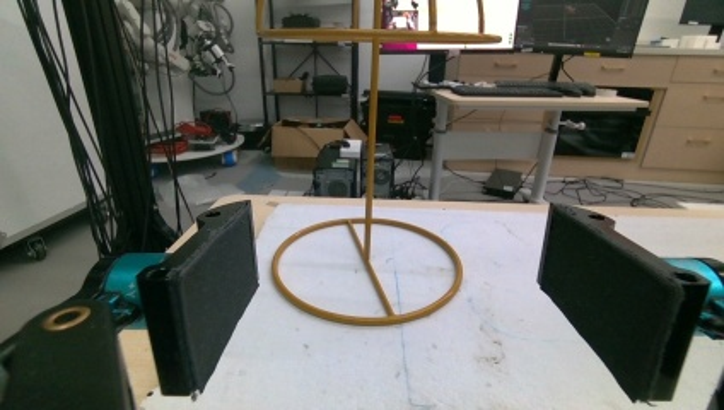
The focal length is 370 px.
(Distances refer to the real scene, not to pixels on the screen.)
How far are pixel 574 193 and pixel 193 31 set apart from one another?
2804 mm

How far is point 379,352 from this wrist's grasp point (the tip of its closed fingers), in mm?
142

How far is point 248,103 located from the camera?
3.165 metres

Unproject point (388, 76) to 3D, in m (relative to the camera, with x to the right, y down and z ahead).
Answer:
(0.211, -1.041, 2.986)

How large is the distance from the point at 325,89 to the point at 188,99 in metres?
1.046

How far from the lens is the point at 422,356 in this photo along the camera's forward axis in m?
0.226

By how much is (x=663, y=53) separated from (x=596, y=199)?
3.323 feet

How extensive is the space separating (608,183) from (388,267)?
9.170 feet

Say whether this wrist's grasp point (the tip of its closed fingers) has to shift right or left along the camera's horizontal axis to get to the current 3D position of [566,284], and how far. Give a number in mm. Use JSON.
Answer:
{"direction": "right", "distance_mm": 42}

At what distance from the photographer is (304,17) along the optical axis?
2.927 metres

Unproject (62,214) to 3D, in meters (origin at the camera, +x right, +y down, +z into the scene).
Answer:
(-1.388, 0.042, 1.700)

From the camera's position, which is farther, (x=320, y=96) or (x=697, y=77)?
(x=320, y=96)

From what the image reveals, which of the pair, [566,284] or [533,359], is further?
[533,359]

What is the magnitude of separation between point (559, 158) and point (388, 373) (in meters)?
2.840

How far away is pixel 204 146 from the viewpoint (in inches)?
101.28

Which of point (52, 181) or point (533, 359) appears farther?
point (52, 181)

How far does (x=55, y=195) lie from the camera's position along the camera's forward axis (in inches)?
65.61

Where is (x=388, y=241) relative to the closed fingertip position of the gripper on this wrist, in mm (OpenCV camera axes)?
(16, 28, 245)

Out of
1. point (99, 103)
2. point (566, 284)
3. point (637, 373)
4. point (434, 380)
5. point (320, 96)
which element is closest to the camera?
point (637, 373)

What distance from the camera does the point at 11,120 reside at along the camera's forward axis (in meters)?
1.475

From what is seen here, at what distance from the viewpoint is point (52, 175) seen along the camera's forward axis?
1656mm

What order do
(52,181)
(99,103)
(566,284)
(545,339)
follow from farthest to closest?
(52,181), (99,103), (545,339), (566,284)

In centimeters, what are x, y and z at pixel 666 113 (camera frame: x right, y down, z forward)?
(201.2, -60.5, 242.9)

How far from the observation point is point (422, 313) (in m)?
0.258

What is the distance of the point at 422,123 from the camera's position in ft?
9.092

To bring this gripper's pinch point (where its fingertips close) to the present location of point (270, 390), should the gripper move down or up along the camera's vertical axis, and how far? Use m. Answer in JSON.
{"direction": "down", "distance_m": 0.094}

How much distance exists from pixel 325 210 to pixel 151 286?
0.366 metres
